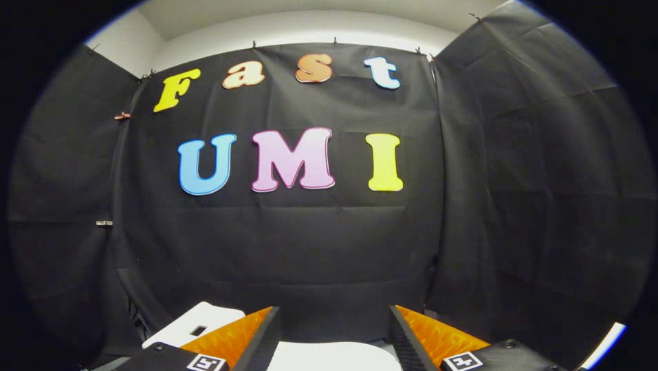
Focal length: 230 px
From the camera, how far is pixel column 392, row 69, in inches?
45.6 inches
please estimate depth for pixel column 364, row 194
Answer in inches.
37.5 inches
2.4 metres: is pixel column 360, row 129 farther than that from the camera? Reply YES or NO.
NO
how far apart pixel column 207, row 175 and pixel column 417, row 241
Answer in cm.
103.2 centimetres
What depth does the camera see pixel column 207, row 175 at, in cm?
93.0 centimetres
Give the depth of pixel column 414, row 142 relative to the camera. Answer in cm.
103.4 centimetres
